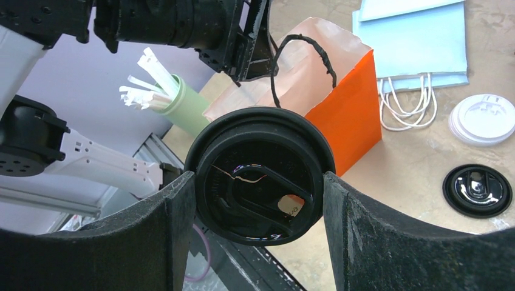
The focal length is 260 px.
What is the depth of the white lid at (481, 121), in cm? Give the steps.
Actual span ≈ 8.7 cm
Edges: (481, 94), (481, 145)
Span in the image = 145 - 94 = 51 px
Depth = focal length × actual span / span in the image = 260 × 8.7 / 51 = 44.4 cm
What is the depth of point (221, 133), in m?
0.14
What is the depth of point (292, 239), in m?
0.15
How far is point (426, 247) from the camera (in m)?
0.05
